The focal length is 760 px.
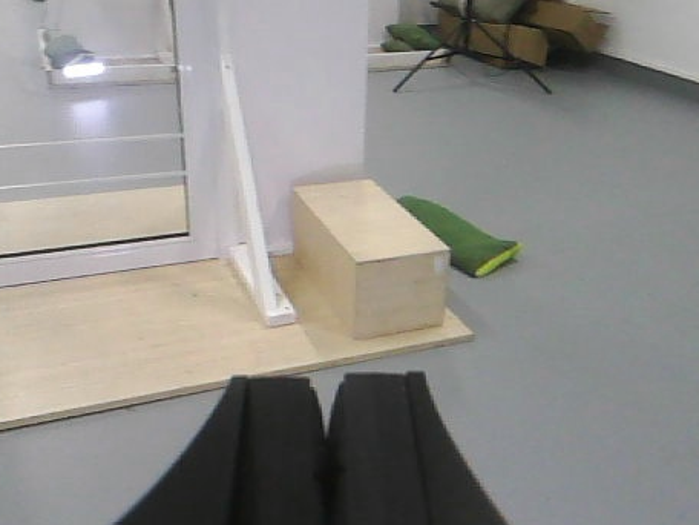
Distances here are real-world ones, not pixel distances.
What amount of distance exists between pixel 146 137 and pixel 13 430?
0.770 m

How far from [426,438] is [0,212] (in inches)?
75.74

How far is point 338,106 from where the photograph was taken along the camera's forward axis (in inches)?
79.50

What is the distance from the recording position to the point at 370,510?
10.2 cm

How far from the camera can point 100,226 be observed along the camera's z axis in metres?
1.938

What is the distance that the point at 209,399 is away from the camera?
1.547 metres

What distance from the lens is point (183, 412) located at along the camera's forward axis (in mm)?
1511

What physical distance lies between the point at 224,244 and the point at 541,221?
1.006 meters

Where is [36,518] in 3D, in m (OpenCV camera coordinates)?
(-0.514, 0.418, 1.255)

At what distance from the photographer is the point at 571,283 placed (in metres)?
2.048

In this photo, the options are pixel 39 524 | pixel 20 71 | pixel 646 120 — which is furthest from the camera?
pixel 646 120

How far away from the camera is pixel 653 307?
1945 millimetres

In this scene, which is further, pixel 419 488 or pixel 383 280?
pixel 383 280

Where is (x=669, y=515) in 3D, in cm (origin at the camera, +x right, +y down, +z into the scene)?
(53.6, 42.3, 131.9)

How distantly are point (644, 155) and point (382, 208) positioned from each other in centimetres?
153.0

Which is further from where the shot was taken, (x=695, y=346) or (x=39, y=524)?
(x=695, y=346)

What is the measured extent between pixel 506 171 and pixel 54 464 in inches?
76.39

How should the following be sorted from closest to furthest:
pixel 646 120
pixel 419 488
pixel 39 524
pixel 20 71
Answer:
1. pixel 419 488
2. pixel 39 524
3. pixel 20 71
4. pixel 646 120

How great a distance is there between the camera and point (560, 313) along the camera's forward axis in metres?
1.905

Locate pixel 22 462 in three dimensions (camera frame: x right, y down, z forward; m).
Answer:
(-0.588, 0.359, 1.371)

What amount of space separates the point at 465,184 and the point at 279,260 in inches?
34.85

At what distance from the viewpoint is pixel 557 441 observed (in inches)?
58.27
